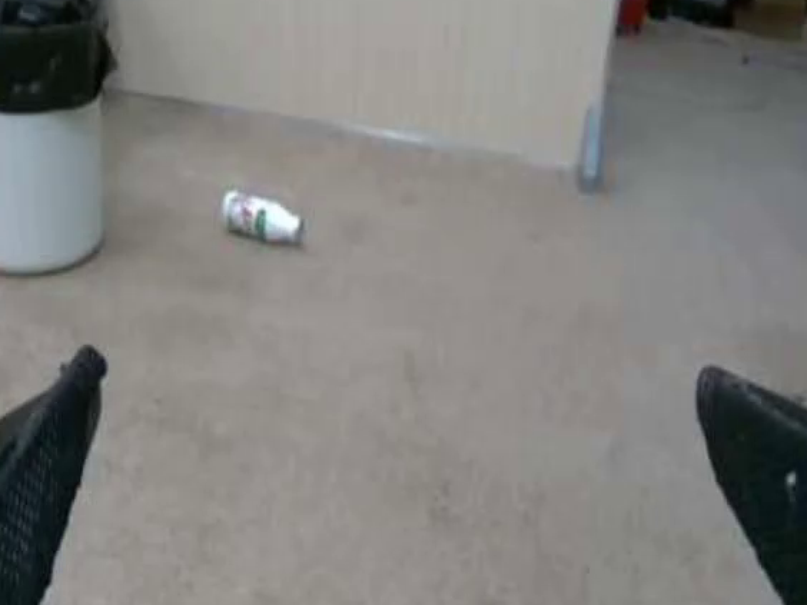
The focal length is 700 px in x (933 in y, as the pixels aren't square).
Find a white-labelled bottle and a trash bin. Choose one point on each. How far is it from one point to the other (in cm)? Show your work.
White-labelled bottle: pixel (261, 216), depth: about 115.1 cm
Trash bin: pixel (22, 139), depth: about 92.8 cm
Gap in the image plane: about 29.3 cm
Depth gap = 115.1 - 92.8 = 22.3 cm
Total distance = sqrt(gap in the image plane^2 + depth gap^2) = sqrt(29.3^2 + 22.3^2) = 36.8 cm
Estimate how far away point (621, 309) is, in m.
1.091
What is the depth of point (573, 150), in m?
1.641
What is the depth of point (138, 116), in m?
1.647
